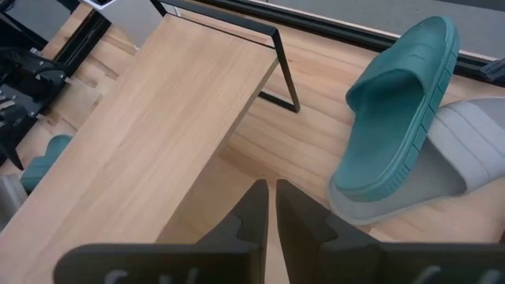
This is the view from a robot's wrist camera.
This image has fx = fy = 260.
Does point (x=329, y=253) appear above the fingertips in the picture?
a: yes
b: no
b
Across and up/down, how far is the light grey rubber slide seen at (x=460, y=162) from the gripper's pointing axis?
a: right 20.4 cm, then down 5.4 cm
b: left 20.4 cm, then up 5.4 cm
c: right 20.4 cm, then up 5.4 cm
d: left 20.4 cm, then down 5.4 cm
a
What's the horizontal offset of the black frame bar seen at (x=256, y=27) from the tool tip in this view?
Left 0.5 cm
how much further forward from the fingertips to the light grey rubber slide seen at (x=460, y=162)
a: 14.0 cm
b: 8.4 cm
a
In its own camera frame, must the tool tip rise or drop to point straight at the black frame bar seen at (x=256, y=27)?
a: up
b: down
a
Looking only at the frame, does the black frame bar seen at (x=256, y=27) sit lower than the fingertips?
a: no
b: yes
a
